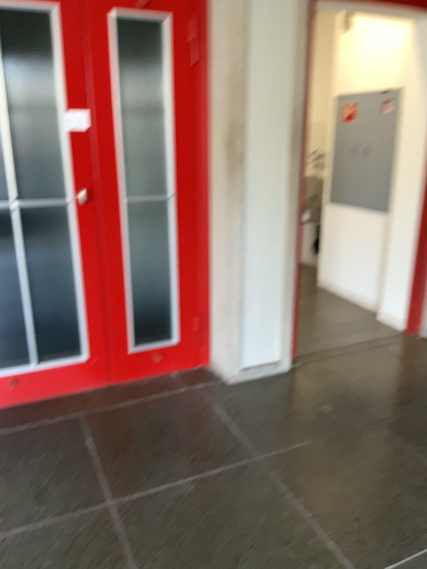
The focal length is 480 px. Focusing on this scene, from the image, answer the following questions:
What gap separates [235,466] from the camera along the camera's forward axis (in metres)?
2.09

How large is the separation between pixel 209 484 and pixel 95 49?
2029 mm

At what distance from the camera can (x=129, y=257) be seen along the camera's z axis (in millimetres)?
2604

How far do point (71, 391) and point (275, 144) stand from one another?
1765mm

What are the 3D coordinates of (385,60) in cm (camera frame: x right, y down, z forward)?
(126, -164, 352)

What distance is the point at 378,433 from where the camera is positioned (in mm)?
2324

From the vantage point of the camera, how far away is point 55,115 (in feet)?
7.51

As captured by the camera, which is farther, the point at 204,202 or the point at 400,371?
the point at 400,371

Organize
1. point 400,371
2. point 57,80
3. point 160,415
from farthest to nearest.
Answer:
point 400,371, point 160,415, point 57,80

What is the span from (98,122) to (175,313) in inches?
44.6

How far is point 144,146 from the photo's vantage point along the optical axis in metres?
2.56

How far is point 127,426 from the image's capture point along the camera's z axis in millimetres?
2365

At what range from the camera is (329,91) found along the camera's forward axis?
4.63 meters

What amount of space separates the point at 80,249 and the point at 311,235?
9.26ft

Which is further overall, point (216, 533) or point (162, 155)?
point (162, 155)

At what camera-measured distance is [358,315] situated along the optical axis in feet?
12.6

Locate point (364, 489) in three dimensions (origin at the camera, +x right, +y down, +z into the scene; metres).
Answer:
(0.62, 0.85, 1.97)

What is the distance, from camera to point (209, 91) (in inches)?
97.3

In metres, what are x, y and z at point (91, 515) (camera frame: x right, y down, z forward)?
(-0.47, 0.89, 1.82)

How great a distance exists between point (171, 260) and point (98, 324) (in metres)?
0.54

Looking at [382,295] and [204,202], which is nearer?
[204,202]

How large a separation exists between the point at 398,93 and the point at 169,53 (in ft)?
6.19

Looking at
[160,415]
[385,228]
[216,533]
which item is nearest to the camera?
[216,533]
